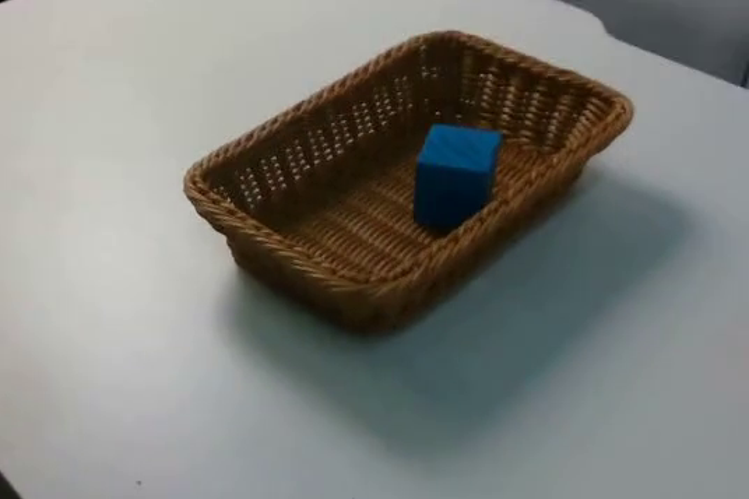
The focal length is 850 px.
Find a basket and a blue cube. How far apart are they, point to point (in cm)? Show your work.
Basket: at (275, 241), depth ~ 52.8 cm
Blue cube: at (456, 172), depth ~ 58.4 cm
Offset in the image plane ~ 13.3 cm
Depth offset = 58.4 - 52.8 = 5.6 cm
Total distance = sqrt(offset in the image plane**2 + depth offset**2) = sqrt(13.3**2 + 5.6**2) = 14.4 cm
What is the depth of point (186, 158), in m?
0.715
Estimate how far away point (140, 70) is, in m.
0.825
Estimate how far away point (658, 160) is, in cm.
68.5
